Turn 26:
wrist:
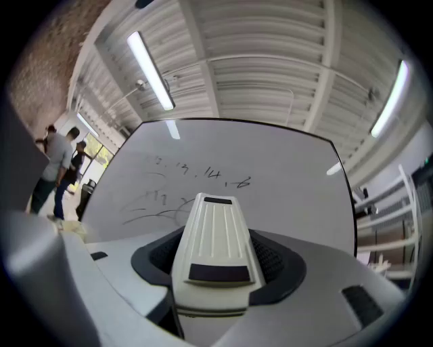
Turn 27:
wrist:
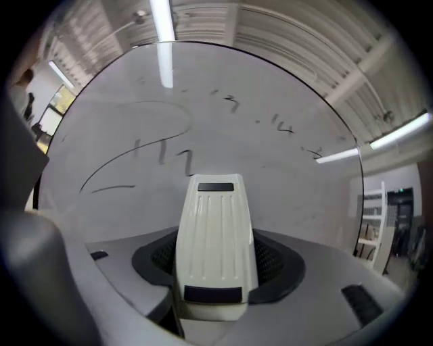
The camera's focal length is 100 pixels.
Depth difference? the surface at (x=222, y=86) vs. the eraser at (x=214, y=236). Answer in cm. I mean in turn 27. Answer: 6.9 cm
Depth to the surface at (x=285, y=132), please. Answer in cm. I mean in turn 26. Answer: 39.5 cm
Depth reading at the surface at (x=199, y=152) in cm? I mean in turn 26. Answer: 36.7 cm
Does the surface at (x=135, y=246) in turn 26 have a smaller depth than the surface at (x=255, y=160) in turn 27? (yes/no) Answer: no
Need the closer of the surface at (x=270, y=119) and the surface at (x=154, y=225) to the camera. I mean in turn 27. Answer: the surface at (x=154, y=225)
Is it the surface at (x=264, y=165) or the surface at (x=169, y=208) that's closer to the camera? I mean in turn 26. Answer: the surface at (x=169, y=208)
